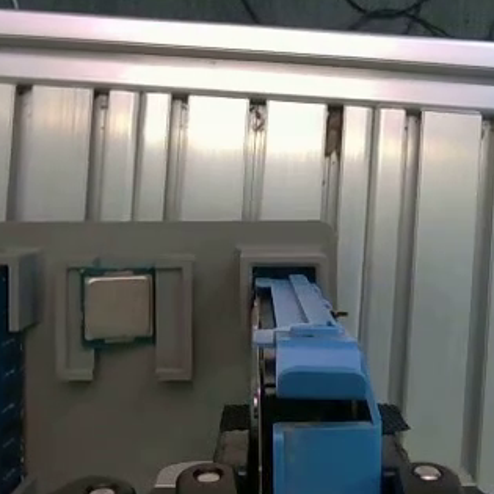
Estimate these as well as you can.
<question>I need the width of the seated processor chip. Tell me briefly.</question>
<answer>About 3.2 centimeters across.</answer>
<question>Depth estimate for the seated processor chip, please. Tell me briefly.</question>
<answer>It's roughly 29.8 centimeters from the lens.</answer>
